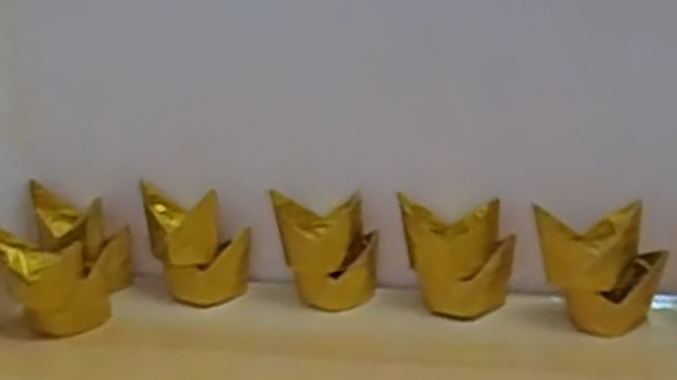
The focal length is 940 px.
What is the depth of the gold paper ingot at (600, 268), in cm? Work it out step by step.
Edges: (541, 255), (669, 255)
True size: about 7.0 cm
Apparent size = 669 - 541 = 128 px
Depth = focal length * true size / apparent size = 940 * 7.0 / 128 = 51.4 cm
